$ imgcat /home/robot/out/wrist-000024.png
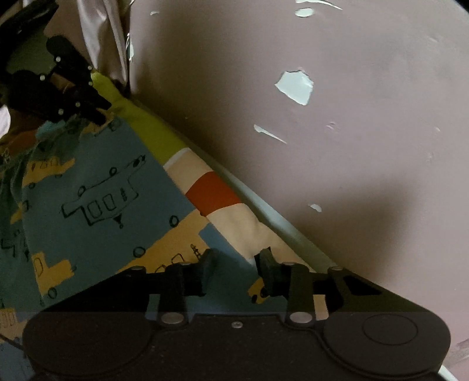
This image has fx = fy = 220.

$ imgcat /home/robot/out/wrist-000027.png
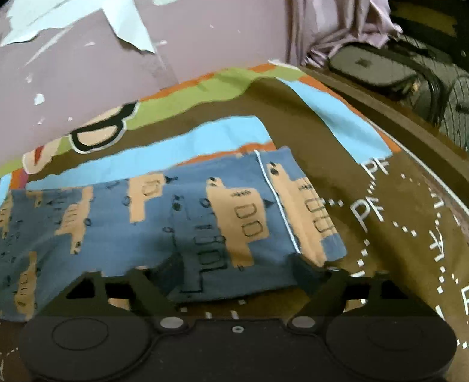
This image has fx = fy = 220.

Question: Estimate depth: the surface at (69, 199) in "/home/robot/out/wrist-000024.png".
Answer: 17.3 cm

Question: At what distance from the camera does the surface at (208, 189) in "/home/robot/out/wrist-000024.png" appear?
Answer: 19.6 cm

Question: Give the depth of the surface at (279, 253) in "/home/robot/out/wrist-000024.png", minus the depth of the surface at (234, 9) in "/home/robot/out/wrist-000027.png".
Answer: -20.5 cm

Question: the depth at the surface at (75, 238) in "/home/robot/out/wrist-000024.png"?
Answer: 15.8 cm

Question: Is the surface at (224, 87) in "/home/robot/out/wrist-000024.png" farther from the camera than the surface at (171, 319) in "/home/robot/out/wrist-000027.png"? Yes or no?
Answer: Yes

